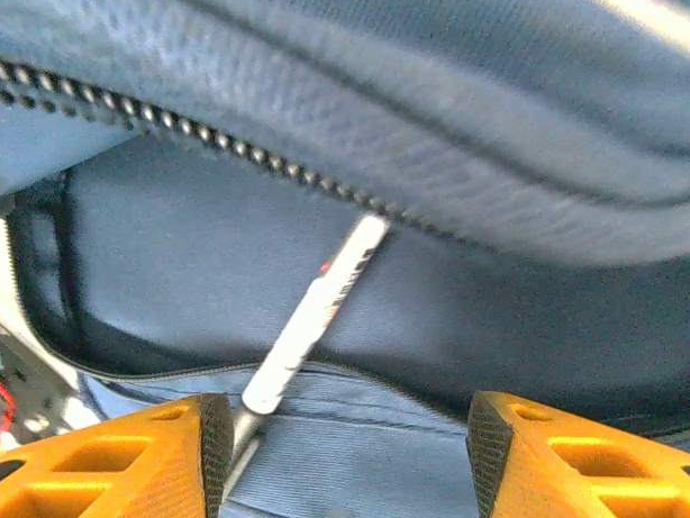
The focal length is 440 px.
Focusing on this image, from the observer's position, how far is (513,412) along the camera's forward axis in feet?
0.263

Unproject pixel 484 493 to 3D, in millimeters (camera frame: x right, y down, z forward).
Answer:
(27, 46, 86)

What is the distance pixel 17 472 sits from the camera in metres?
0.062

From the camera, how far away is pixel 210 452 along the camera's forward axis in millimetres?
83

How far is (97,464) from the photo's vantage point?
7.2cm

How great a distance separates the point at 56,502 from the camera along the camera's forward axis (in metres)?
0.061

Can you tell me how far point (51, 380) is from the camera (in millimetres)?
342

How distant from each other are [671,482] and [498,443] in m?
0.026

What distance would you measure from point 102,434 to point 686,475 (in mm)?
88

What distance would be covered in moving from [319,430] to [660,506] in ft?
0.355

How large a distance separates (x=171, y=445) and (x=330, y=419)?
3.42 inches

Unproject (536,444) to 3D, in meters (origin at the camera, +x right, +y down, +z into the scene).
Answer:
(0.030, 0.029, 0.068)

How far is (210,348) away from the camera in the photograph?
0.163 meters

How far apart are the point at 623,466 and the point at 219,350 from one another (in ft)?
0.424

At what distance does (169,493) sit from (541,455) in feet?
0.183

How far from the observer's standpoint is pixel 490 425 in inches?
3.24

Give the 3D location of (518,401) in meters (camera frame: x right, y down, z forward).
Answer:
(0.033, 0.027, 0.084)

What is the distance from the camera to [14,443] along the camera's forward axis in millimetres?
367
